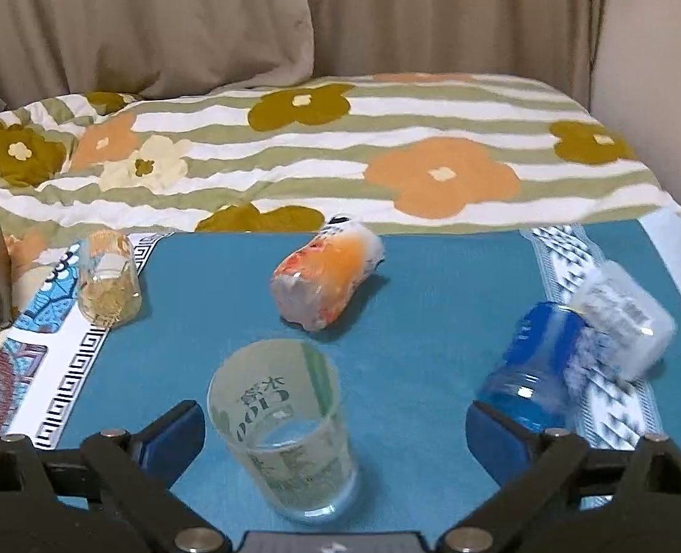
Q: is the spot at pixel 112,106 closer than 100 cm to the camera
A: No.
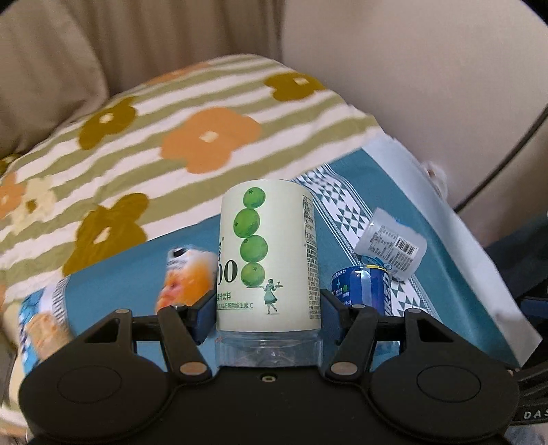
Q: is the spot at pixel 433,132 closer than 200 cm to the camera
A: Yes.
